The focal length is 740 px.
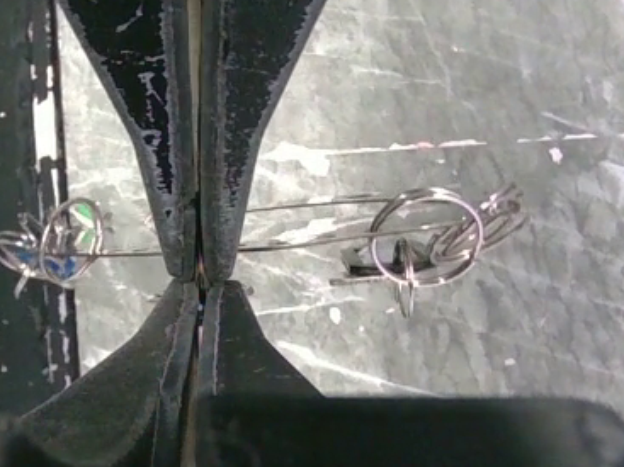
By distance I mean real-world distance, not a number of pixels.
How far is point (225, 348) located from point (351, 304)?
29.0 cm

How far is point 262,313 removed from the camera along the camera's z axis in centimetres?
38.4

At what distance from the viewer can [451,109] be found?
390 mm

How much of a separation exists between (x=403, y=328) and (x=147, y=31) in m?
0.321

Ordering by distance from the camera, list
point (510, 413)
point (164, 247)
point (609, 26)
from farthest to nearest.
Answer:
point (609, 26) → point (164, 247) → point (510, 413)

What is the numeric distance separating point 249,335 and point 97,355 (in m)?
0.291

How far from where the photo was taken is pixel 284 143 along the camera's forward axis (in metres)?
0.381

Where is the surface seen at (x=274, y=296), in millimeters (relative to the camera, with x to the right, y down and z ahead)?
(-20, 32, 384)

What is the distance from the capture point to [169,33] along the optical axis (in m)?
0.089

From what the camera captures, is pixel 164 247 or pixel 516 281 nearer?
pixel 164 247

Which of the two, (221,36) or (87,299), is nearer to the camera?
(221,36)

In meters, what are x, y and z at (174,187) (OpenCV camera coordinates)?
(-0.022, -0.007, 0.113)

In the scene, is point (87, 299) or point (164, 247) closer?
point (164, 247)

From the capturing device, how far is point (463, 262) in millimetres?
394

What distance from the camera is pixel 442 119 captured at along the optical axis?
1.278ft

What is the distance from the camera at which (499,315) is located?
0.398m

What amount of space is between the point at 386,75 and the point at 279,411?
36.4 centimetres

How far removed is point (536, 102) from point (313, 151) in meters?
0.119

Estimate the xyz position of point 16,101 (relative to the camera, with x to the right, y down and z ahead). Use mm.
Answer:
(-152, -68, 362)

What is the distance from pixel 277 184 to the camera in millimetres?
381

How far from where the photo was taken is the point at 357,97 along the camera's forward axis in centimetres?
38.4

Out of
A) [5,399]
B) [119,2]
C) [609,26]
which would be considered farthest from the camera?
[609,26]

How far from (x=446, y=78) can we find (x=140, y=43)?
318mm
